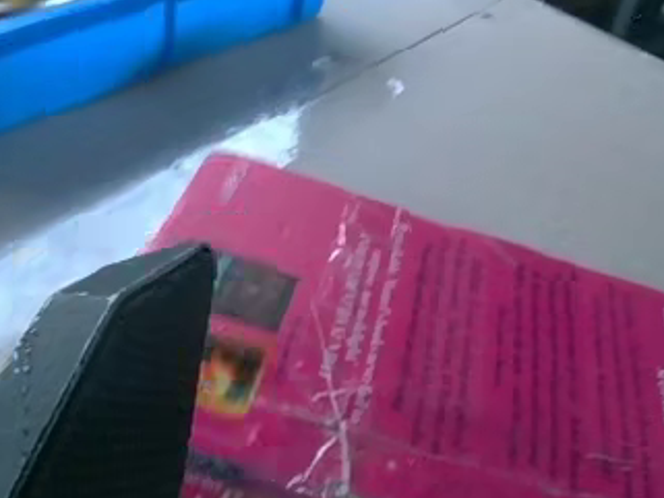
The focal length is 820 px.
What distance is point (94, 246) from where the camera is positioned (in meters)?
0.339

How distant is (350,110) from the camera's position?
0.484 m

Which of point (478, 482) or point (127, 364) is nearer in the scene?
point (127, 364)

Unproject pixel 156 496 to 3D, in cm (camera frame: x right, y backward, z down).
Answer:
(-1.7, -8.1, 2.4)

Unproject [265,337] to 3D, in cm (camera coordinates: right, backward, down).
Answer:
(-2.2, -28.2, 3.0)

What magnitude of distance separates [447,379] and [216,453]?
0.086 m

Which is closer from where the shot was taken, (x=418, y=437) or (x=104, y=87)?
(x=418, y=437)

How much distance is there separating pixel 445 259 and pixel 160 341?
0.263 meters

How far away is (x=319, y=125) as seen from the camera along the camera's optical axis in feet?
1.516

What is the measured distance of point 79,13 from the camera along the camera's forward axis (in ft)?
1.216

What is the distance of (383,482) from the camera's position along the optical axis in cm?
24.7

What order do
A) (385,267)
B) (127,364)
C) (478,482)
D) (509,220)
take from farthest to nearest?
(509,220)
(385,267)
(478,482)
(127,364)

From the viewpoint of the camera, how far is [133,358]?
77 mm

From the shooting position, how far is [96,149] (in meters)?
0.392

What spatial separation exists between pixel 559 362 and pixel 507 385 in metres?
0.028

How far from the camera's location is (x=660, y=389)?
30.4cm

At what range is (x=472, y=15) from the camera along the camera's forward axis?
654 mm

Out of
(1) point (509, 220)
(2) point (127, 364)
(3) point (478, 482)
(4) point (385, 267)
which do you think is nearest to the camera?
(2) point (127, 364)

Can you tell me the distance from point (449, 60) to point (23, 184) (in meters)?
0.320

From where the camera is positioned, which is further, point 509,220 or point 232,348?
point 509,220

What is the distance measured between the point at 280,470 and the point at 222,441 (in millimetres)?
19

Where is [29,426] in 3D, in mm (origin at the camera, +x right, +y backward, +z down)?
(-23, -65, 14)
